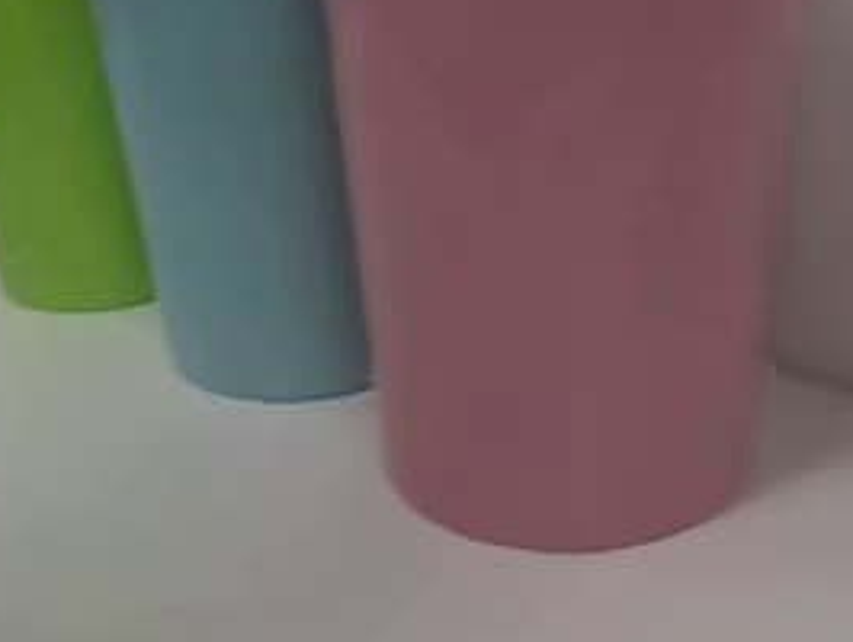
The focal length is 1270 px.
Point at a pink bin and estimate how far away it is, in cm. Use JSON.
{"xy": [562, 130], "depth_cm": 38.0}
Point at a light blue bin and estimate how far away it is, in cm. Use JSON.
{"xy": [210, 24], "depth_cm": 49.1}
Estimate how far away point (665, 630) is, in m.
0.420
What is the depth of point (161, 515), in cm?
51.7
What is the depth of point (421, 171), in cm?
40.6
